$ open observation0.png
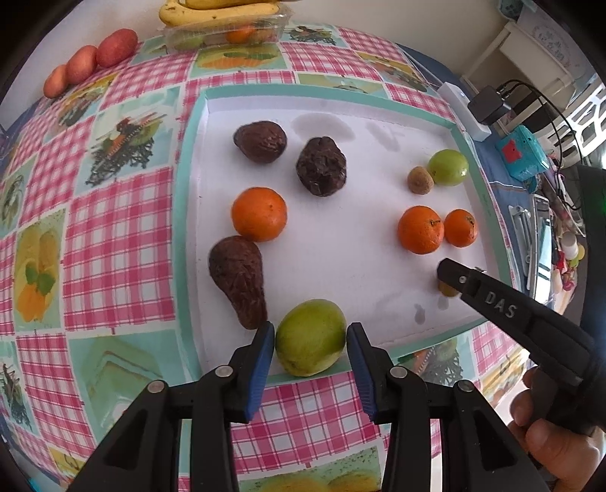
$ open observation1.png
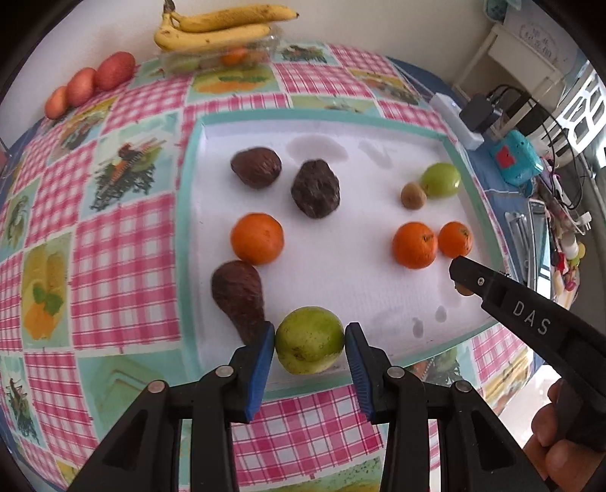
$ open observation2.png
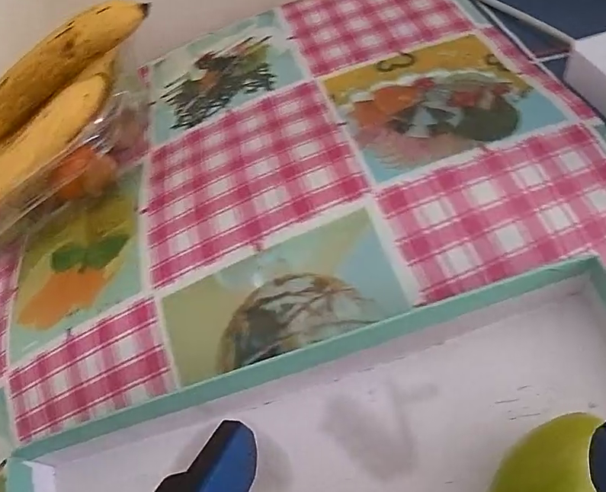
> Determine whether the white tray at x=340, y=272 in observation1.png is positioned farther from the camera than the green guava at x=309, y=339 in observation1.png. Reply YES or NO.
YES.
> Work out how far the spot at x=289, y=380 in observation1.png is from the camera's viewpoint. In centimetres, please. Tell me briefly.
That's 14.8 cm.
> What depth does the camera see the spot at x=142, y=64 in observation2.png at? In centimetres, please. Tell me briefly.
Its depth is about 39.0 cm.
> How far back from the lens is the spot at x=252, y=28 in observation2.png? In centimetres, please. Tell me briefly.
It's roughly 36.0 cm from the lens.
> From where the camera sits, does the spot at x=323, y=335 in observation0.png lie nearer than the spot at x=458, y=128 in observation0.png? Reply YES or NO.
YES.
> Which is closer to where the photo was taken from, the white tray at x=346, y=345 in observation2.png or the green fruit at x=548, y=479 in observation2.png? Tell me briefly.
The green fruit is closer.
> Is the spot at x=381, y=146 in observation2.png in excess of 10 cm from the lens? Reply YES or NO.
YES.
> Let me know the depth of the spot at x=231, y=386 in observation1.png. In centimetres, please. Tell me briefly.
It's about 7.0 cm away.
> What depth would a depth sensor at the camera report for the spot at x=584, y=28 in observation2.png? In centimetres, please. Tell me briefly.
It's about 27.5 cm away.
